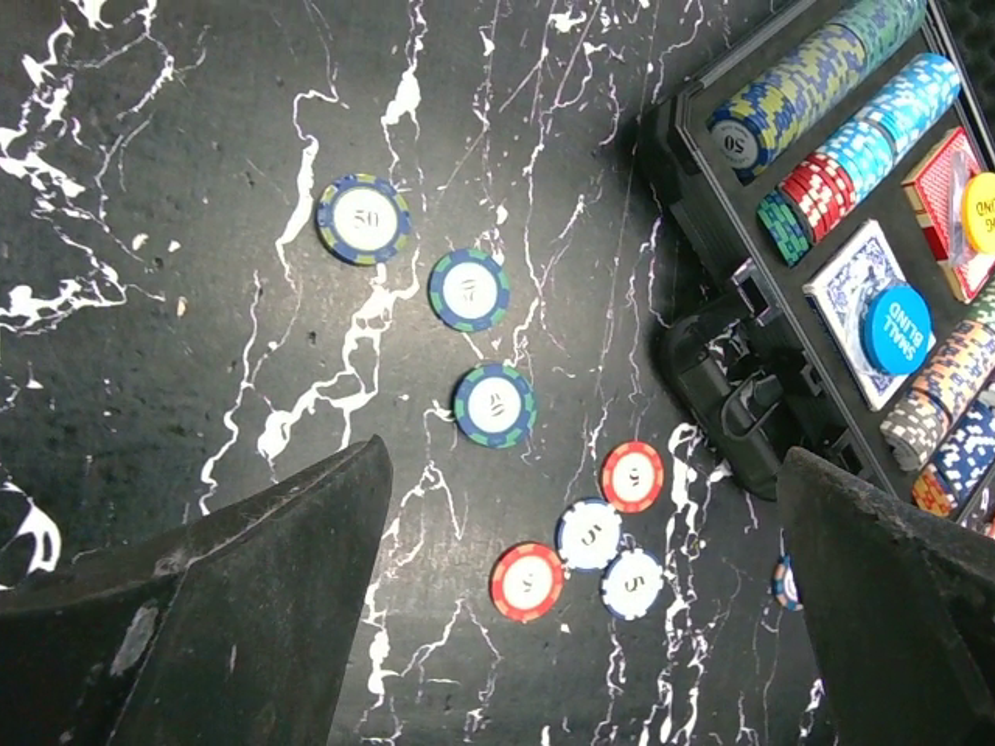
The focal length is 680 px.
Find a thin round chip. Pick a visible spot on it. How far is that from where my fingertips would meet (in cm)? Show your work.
Where the fingertips would meet: at (578, 459), depth ≈ 14.9 cm
Thin round chip: at (526, 571), depth ≈ 34.4 cm
Ahead = object depth - fingertip depth = 34.4 - 14.9 = 19.5 cm
Right of the fingertips ≈ -3.0 cm
Down from the fingertips ≈ 8.0 cm
Distance = sqrt(ahead^2 + right^2 + down^2) = sqrt(19.5^2 + (-3.0)^2 + 8.0^2) = 21.3 cm
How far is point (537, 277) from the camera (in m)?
0.345
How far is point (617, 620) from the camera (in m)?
0.375
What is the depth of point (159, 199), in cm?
26.4
